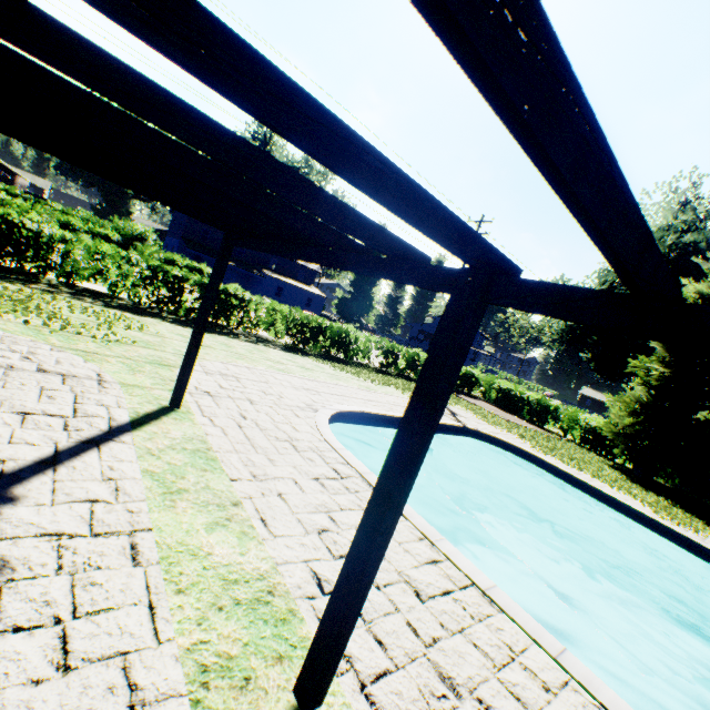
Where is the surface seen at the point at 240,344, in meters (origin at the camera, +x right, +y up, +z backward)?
(-4.29, 0.39, -13.27)

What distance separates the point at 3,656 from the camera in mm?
2045

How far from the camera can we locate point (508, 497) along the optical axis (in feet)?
45.3

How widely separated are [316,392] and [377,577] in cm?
699

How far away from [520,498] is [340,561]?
12092 millimetres

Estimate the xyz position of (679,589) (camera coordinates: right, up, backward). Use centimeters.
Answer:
(910, -658, -996)

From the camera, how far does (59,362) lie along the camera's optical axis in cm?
608

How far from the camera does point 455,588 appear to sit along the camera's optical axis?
412cm

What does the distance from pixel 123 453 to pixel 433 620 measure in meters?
3.93

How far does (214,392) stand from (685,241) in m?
37.7

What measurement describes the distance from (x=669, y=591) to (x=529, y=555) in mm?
3572

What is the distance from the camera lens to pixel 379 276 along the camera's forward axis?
2.74 m

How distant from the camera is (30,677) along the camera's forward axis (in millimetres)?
1999

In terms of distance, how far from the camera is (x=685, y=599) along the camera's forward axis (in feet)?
32.3

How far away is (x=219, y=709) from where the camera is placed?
7.16 feet

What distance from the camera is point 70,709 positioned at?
193 centimetres

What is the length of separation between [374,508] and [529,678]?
270 centimetres

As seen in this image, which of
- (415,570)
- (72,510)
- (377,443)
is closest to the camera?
(72,510)

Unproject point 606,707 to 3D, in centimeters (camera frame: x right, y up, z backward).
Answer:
(229, -321, -323)

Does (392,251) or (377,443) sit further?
(377,443)

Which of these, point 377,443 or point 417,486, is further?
point 417,486

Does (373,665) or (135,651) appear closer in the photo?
(135,651)

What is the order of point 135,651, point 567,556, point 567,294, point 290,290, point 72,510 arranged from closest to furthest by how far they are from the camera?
point 567,294, point 135,651, point 72,510, point 567,556, point 290,290
